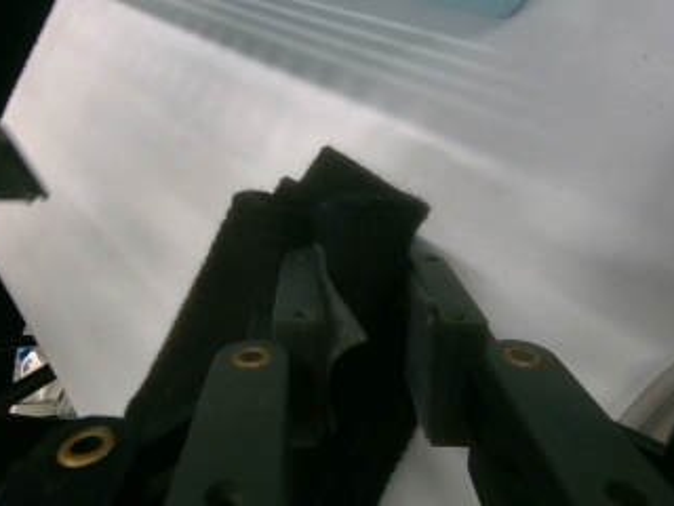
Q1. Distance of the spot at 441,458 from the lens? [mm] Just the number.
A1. 100

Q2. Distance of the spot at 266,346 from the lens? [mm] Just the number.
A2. 69

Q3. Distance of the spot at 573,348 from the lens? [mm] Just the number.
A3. 98

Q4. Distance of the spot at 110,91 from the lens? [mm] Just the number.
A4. 224

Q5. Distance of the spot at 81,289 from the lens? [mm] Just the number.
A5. 203

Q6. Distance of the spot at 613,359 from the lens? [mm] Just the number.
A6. 94

